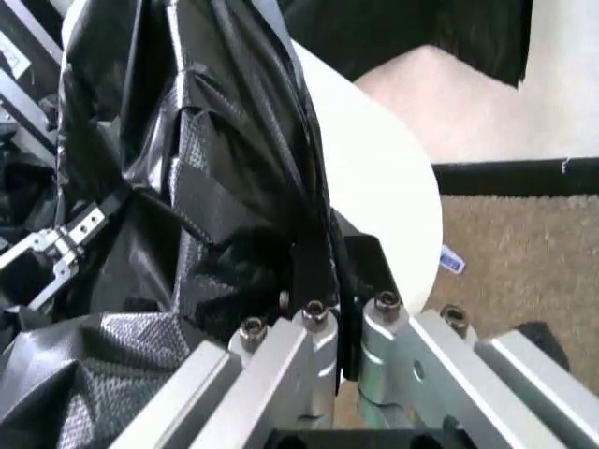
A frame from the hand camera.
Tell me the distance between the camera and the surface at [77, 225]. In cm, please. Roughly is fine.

about 26 cm

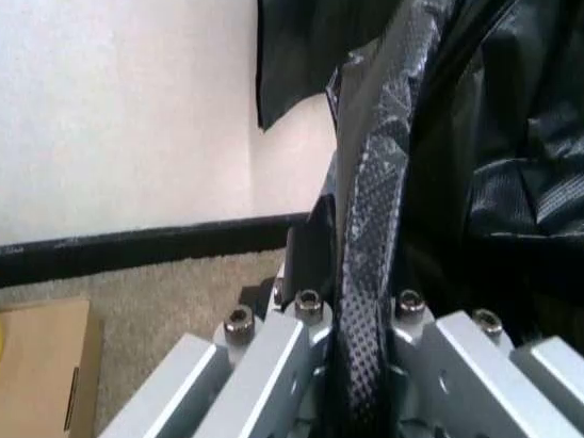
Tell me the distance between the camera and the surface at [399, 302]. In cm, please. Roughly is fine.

about 9 cm

